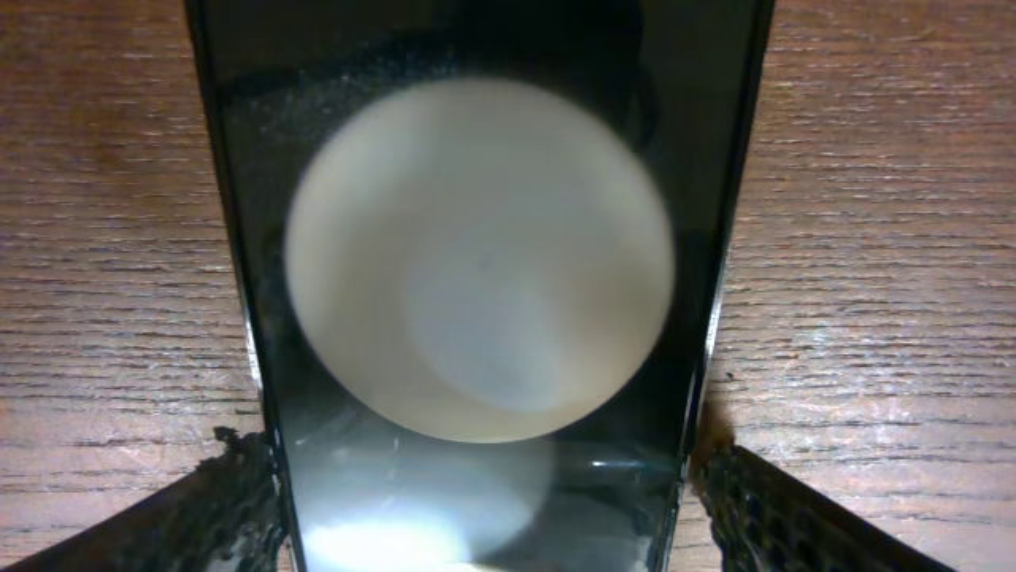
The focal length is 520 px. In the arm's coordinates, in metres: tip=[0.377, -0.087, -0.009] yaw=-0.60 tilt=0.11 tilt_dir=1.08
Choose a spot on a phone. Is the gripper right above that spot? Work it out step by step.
Phone: at (407, 501)
Spot straight below the gripper: (503, 469)
Error right in the picture ≈ -0.017 m
Error up in the picture ≈ -0.003 m
Picture right, in the arm's axes = (cos(yaw), sin(yaw)) = (cos(-0.60), sin(-0.60)) = (0.825, -0.565)
Picture up, in the arm's axes = (-sin(yaw), cos(yaw)) = (0.565, 0.825)
Move = error right * picture right + error up * picture up = -0.017 * (0.825, -0.565) + (-0.003) * (0.565, 0.825) = (-0.016, 0.007) m
Target = tip + move = (0.377, -0.087) + (-0.016, 0.007) = (0.361, -0.080) m
Length of the move = sqrt((-0.016)^2 + 0.007^2) = 0.017 m
Lined up (within 0.02 m)? 0.017 < 0.02, so yes
